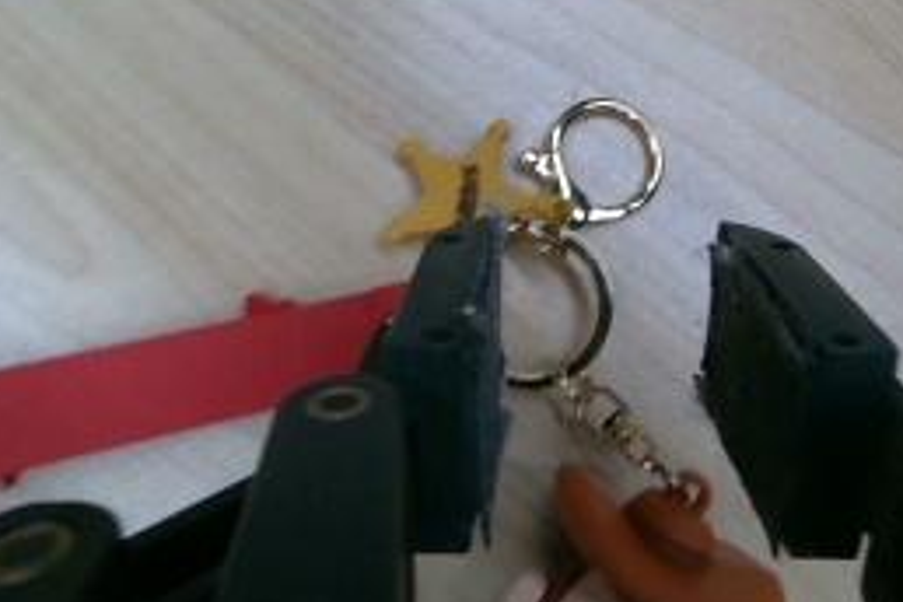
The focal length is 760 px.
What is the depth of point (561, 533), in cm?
13.8
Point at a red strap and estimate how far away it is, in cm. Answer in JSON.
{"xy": [68, 400], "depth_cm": 11.6}
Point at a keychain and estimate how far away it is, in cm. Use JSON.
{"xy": [575, 313], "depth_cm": 14.3}
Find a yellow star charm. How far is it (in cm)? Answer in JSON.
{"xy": [449, 183], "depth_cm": 13.5}
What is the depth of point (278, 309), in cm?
12.9
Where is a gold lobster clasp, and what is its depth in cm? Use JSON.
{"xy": [600, 162], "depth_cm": 14.7}
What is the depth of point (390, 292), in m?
0.131
